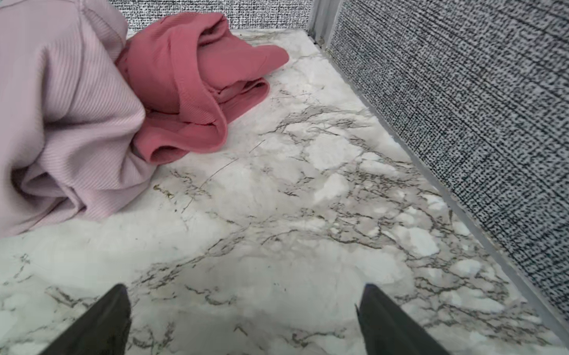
### Is it pixel x=260, y=165 or pixel x=297, y=302 that's farther from the camera? Tell me briefly.
The farther one is pixel x=260, y=165.

### closer one? pixel x=431, y=133 / pixel x=468, y=326
Tell me briefly.
Pixel x=468, y=326 is closest.

### I'm wondering how far pixel x=431, y=133 is from pixel x=297, y=302. I need it in centimeters. Tell me briefly.
About 25.7 cm apart.

